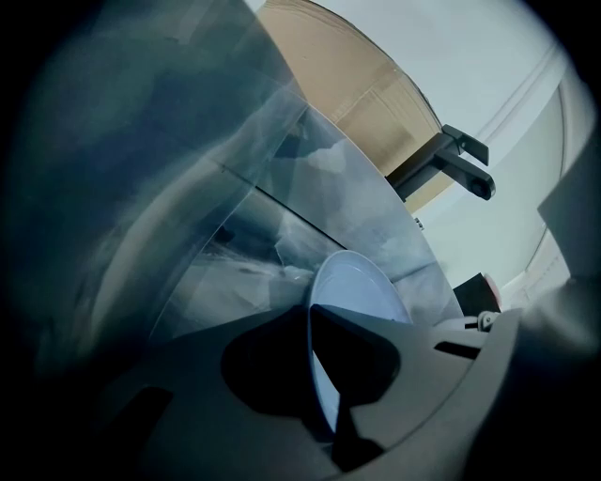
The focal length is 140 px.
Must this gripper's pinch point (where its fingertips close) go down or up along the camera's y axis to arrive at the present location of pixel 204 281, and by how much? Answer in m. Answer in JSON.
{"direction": "up", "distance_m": 0.023}

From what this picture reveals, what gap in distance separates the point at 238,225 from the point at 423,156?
0.30m

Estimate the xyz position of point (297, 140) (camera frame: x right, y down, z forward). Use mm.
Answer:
(-6, -114, 145)

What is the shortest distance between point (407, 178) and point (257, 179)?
0.24 m

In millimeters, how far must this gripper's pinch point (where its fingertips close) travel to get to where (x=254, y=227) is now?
97

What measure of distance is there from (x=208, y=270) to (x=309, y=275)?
106 mm

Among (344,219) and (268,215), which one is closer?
(268,215)

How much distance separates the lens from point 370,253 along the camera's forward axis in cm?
25.9

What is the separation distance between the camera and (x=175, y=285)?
0.07 meters

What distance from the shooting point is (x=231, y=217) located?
13.6 cm

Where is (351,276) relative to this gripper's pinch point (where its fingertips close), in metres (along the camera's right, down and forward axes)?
(0.054, -0.006, 0.058)

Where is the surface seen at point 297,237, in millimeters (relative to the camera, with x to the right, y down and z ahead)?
(-7, -2, 191)

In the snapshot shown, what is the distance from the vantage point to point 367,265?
181mm

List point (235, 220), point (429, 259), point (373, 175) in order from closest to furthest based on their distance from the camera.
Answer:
1. point (235, 220)
2. point (373, 175)
3. point (429, 259)

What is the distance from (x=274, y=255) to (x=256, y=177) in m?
0.10

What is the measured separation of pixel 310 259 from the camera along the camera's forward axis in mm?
180

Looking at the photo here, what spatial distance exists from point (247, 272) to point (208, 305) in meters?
0.04

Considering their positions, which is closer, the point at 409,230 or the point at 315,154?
the point at 315,154

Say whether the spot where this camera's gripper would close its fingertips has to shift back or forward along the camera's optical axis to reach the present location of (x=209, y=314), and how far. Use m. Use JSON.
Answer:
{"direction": "back", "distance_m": 0.033}

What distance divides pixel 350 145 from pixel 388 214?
0.12 meters

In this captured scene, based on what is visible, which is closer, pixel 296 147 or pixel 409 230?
pixel 296 147

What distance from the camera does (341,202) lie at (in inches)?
7.70

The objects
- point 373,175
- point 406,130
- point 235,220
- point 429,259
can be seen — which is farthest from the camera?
point 429,259

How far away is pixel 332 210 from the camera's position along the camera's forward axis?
8.13 inches

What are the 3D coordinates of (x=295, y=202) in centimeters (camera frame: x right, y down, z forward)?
(-1.0, -5.3, 20.3)

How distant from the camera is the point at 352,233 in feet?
0.76

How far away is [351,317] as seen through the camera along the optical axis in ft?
0.25
